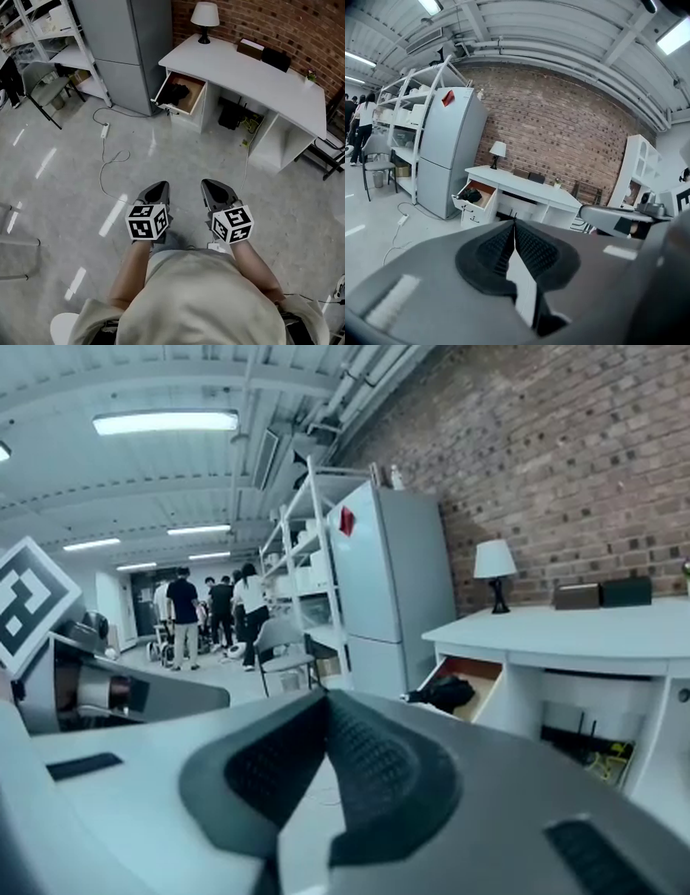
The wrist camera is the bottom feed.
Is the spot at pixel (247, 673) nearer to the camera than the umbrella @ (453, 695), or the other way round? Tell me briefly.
The umbrella @ (453, 695) is nearer the lens.
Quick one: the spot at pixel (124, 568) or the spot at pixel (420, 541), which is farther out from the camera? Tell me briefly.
My answer is the spot at pixel (124, 568).
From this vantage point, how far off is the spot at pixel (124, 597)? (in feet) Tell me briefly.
13.5 ft, roughly.
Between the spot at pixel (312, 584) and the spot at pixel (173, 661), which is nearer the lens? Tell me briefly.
Closer: the spot at pixel (312, 584)
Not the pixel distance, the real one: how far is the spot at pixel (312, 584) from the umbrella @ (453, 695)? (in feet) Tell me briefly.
Looks like 4.6 ft.
